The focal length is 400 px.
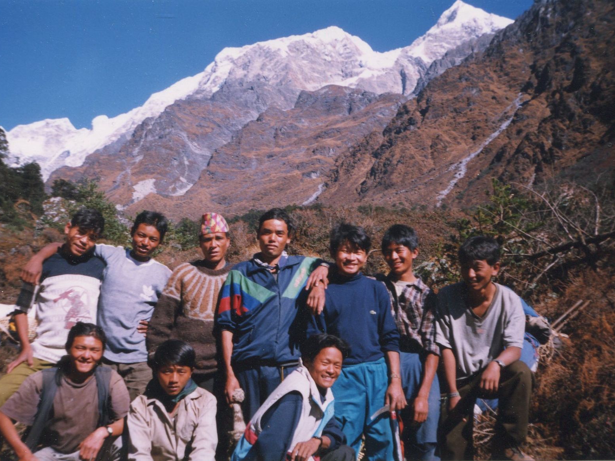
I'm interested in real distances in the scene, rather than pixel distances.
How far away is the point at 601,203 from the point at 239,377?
217 inches

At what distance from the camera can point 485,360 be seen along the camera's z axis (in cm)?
253

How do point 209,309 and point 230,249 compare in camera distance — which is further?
point 230,249

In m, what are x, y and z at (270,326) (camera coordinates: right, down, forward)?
(-0.23, 0.61, 2.55)

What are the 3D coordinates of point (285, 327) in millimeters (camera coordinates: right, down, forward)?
(-138, 617, 2567)

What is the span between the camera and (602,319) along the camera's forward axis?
355 centimetres

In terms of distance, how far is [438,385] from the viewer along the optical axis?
8.35ft

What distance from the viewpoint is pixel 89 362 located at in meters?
2.48

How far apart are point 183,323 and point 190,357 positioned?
31 centimetres

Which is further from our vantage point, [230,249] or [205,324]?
[230,249]

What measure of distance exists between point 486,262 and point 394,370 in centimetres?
90

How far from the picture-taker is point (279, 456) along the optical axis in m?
2.12

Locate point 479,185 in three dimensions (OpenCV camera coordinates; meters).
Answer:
(21.24, -5.49, 48.48)

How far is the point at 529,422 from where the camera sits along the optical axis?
3064mm

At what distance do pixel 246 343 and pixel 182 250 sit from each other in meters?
10.1

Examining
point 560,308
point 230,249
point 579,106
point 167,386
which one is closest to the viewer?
point 167,386

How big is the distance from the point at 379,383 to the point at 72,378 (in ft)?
6.16

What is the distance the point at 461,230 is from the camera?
16.3ft

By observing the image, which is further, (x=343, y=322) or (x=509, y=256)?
(x=509, y=256)

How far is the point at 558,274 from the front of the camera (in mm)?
4367

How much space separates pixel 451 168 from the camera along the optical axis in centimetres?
6227

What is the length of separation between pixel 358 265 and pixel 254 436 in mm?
1169

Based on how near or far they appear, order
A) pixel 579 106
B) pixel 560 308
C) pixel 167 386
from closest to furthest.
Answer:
pixel 167 386 < pixel 560 308 < pixel 579 106
